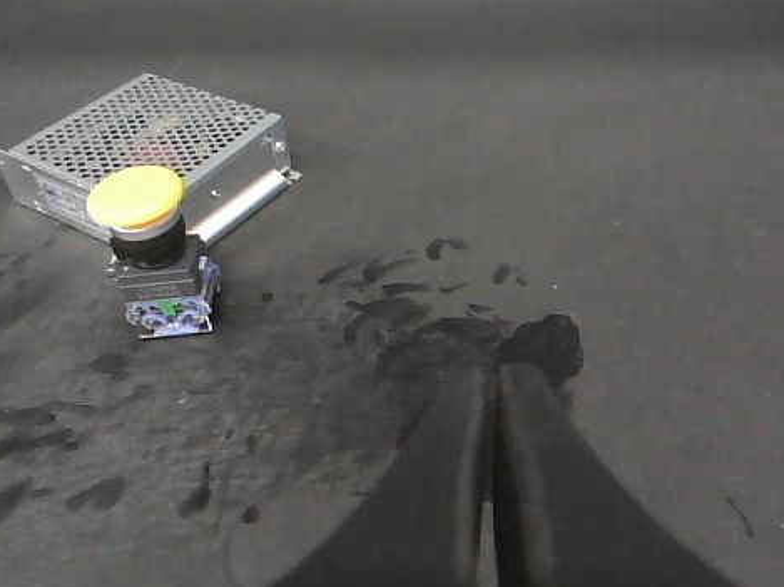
Prompt: How far across, left or right, is the yellow-capped push-button switch @ <139, 198> from the jaws, in cm? Leave out the unit. Positive means right.
Response: -14.1

Prompt: In the direction the gripper is pointing, how far off is the yellow-capped push-button switch @ <139, 198>, in cm? Leave out the unit.
Response: 22.3

